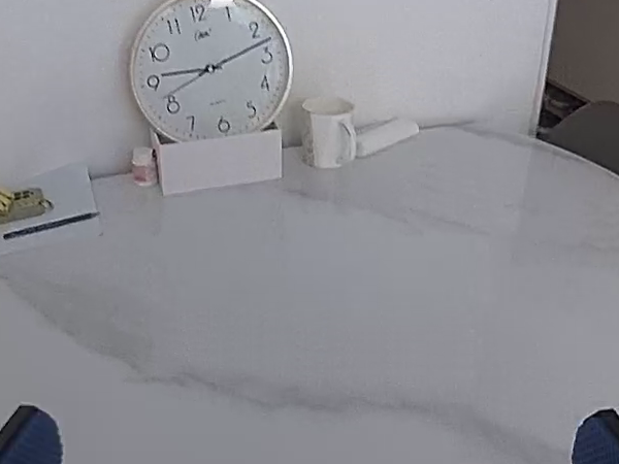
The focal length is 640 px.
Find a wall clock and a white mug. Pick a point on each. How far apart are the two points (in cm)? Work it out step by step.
Wall clock: at (209, 53), depth ≈ 94.8 cm
White mug: at (329, 132), depth ≈ 101.0 cm
Offset in the image plane ≈ 22.0 cm
Depth offset = 101.0 - 94.8 = 6.2 cm
Total distance = √(offset in the image plane² + depth offset²) = √(22.0² + 6.2²) = 22.9 cm
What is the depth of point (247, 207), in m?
0.941
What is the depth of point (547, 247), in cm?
87.6
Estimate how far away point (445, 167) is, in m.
1.074
